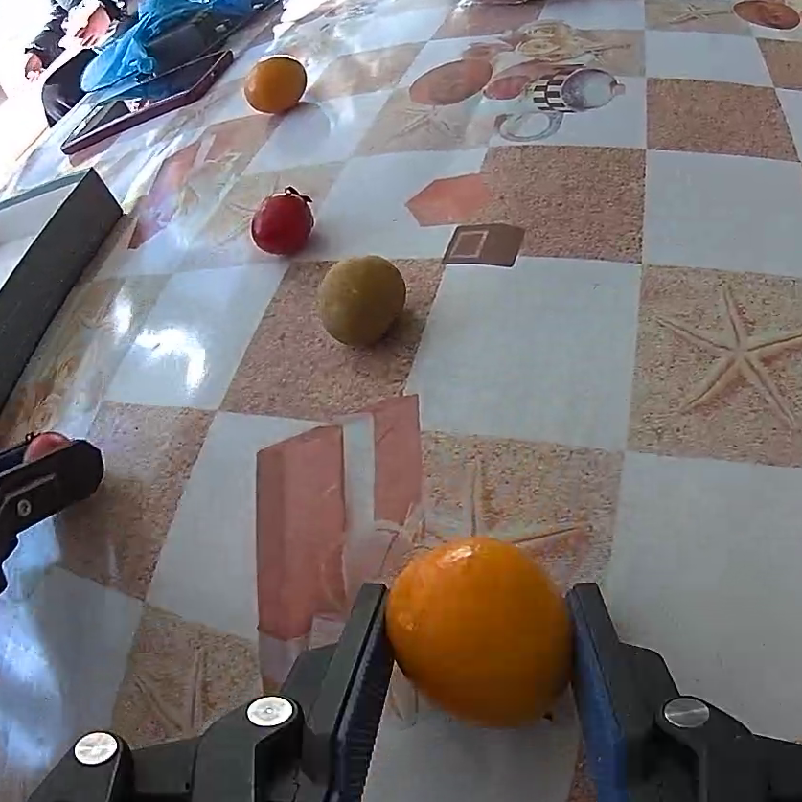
**Suppose the frame gets spun around a half turn. Would the large orange at pixel x=475, y=616 then be to the right or left of the red fruit at pixel x=284, y=218?**
Left

**If a banner gradually covered the image from the top down, which of the large orange at pixel x=475, y=616 or the yellow-green fruit at pixel x=364, y=287 would be hidden first?**
The yellow-green fruit

**Using a heat-style depth colormap where near is light and far is dark, would the yellow fruit at pixel x=279, y=80 or the large orange at pixel x=475, y=616 be the lighter patch? Answer the yellow fruit at pixel x=279, y=80 or the large orange at pixel x=475, y=616.**
The large orange

**Would cropping away the right half of this picture keep the yellow fruit at pixel x=279, y=80 in view?**
Yes

**When painting this scene from back to front, would the yellow fruit at pixel x=279, y=80 be painted before the large orange at pixel x=475, y=616?**
Yes

**Taking horizontal pixel position as a number rising toward the right, does the large orange at pixel x=475, y=616 score lower than the yellow fruit at pixel x=279, y=80?**
No

